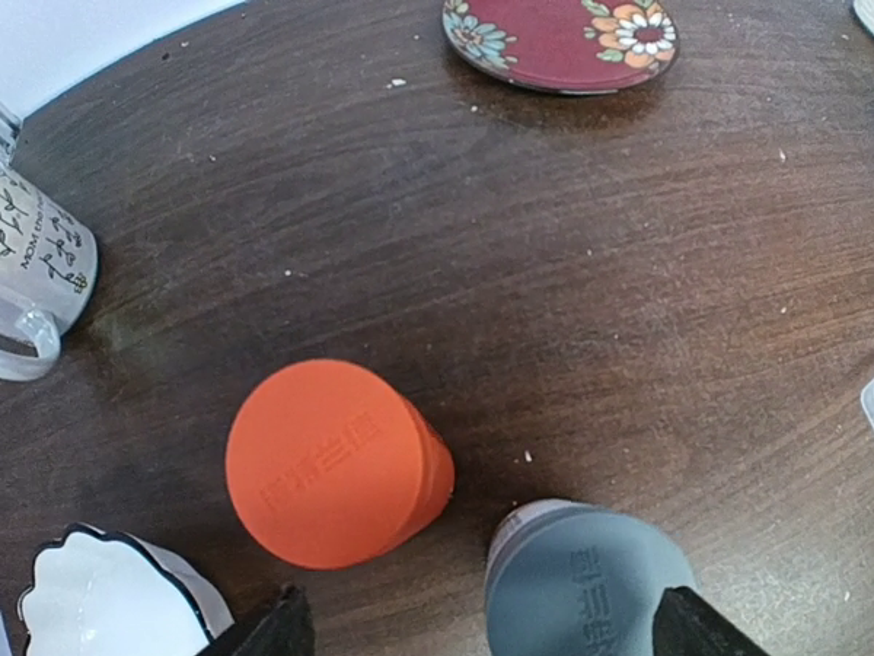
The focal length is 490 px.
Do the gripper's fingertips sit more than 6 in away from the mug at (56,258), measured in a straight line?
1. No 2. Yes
2. Yes
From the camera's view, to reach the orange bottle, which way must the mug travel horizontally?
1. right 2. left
1. right
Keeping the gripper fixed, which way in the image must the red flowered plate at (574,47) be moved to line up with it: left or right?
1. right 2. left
2. left
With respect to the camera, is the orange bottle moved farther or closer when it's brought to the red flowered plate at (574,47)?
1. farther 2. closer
1. farther
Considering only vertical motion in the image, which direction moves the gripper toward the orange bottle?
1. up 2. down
1. up
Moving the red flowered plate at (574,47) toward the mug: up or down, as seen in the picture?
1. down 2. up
1. down
